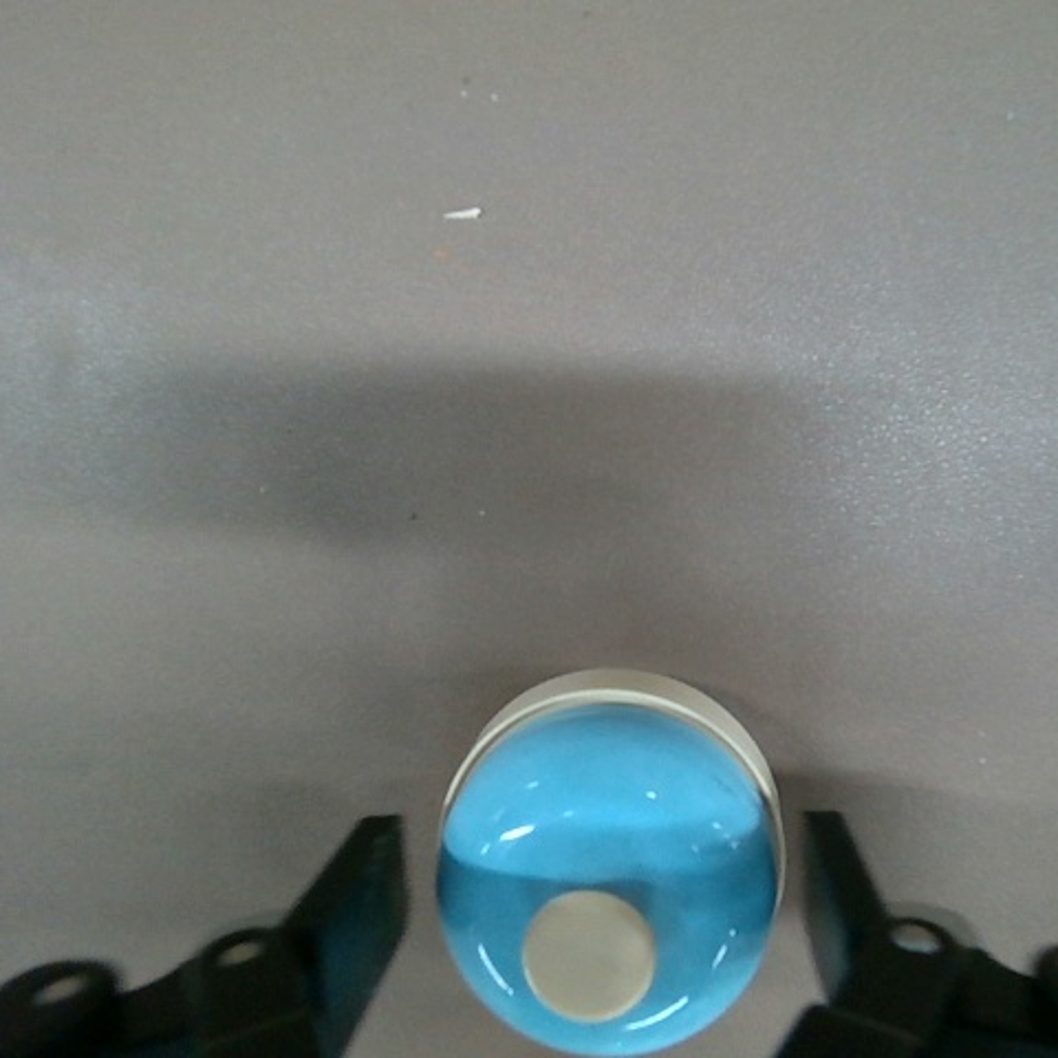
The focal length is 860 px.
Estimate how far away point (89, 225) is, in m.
0.155
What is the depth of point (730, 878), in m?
0.128
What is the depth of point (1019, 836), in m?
0.158
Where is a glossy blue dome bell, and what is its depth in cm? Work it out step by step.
Location: (611, 871)
Edges: (441, 861), (781, 861)
Apparent size = 781 − 441 = 340 px
Real size ≈ 5.3 cm
Depth = focal length × real size ÷ apparent size = 860 × 5.3 ÷ 340 = 13.4 cm
